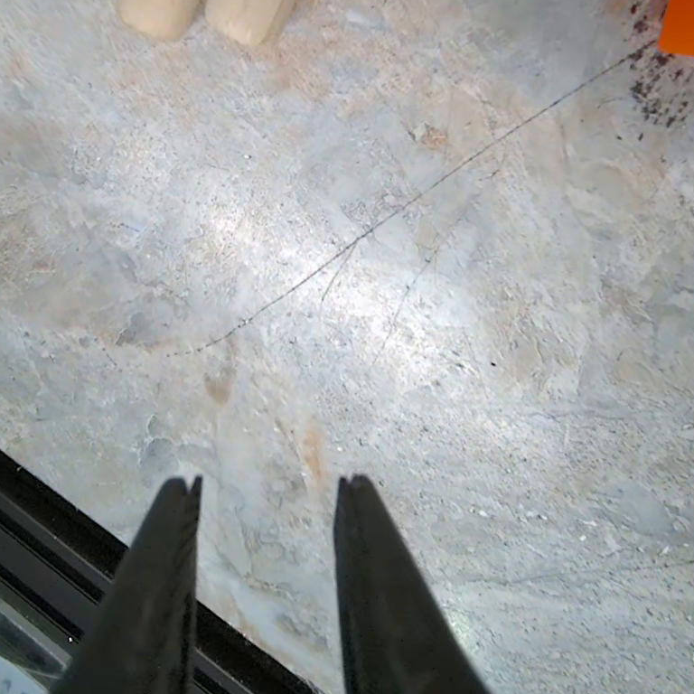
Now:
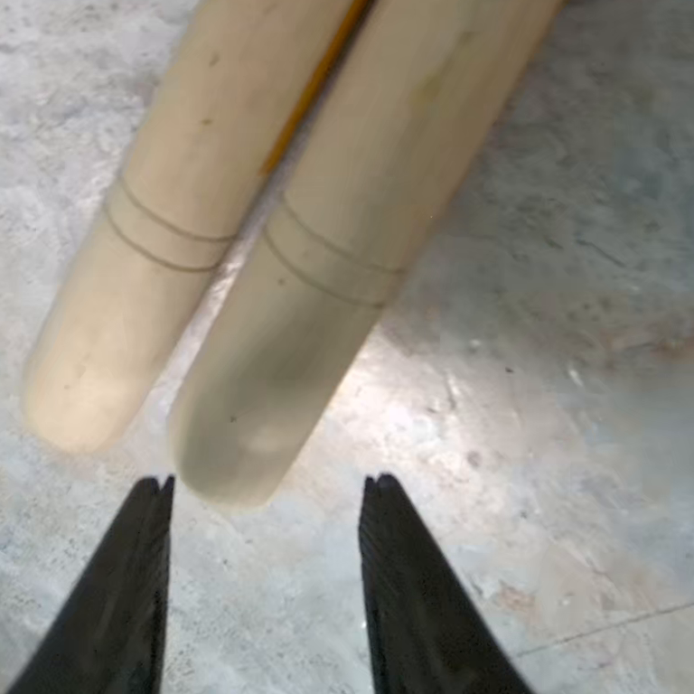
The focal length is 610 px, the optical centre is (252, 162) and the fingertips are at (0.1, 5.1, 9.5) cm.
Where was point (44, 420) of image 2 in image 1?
[131, 12]
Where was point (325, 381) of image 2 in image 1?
out of view
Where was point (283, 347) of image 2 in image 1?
out of view
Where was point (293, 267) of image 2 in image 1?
out of view
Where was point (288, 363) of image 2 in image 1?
out of view
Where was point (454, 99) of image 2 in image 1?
out of view
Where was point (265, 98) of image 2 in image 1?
out of view
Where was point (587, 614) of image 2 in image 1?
[481, 136]
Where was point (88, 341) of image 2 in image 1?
out of view
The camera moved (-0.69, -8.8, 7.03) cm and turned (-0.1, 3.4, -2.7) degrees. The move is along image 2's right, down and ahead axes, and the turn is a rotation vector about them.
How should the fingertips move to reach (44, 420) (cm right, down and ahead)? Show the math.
In image 1: (131, 12)
Lens distortion: small
With the camera's turn undone = (131, 12) rotated by (0.1, -3.4, 2.7) degrees = (100, 2)
Parallax in y = 2 - 420 = -418 px
Pixels from centre = 2 - 162 = -160 px
Depth = (focal length * move down - pixels from centre * move ahead) / parallax = (610 * (-8.8) - (-160) * 7.03) / (-418) = (-5368 - (-1124.8)) / (-418) = -4243.2 / (-418) = 10.2 cm
Right of the camera ≈ -3.5 cm
Down from the camera ≈ 4.0 cm
Offset = (right, down, depth) - fingertips = (-3.5, 4.0, 10.2) - (0.1, 5.1, 9.5) = (-3.6, -1.1, 0.7) cm
Between the fingers? maybe
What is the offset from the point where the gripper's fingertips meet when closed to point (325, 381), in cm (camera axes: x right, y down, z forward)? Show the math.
In image 1: out of view, so can't triangulate
Estimated depth ≈ 9.6 cm
Right of the camera ≈ 1.2 cm
Down from the camera ≈ 3.2 cm
Offset = (right, down, depth) - fingertips = (1.2, 3.2, 9.6) - (0.1, 5.1, 9.5) = (1.1, -1.9, 0.1) cm
Between the fingers? maybe
